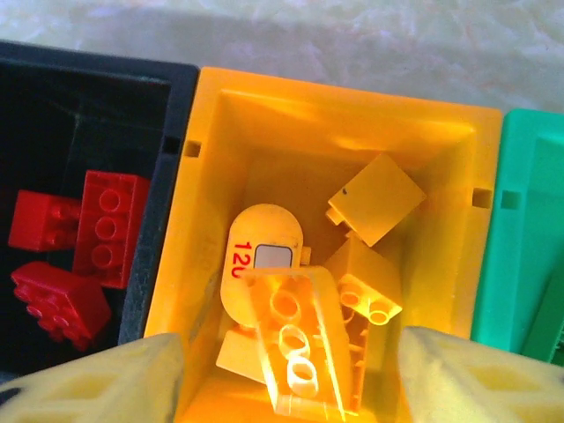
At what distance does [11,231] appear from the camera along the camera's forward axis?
0.627 ft

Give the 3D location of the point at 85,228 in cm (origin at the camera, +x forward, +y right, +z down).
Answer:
(19.6, -11.5, 1.0)

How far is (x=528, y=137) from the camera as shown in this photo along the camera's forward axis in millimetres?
126

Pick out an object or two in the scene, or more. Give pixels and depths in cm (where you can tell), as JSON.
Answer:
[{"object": "green bin", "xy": [529, 229]}, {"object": "black bin", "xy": [53, 115], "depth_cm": 20.7}, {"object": "orange bin", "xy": [211, 115], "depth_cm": 13.8}, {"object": "long yellow lego", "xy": [298, 348]}]

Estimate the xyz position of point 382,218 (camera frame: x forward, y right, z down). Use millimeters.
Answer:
(172, 49, 3)

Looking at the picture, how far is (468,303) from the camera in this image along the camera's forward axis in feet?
0.410

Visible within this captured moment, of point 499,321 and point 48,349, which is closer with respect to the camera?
point 499,321

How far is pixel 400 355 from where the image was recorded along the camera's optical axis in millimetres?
93

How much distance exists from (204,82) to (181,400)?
5.64 inches

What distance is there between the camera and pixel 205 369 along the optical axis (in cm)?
19.3

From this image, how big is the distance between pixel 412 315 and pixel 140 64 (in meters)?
0.163

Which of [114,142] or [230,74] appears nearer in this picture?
[230,74]

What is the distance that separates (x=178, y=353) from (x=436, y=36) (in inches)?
8.80

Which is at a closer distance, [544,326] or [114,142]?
[544,326]

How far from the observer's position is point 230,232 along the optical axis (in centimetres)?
17.8

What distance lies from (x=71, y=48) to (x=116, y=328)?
191 mm

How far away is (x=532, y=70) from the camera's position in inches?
7.96

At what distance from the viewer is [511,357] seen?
0.231ft
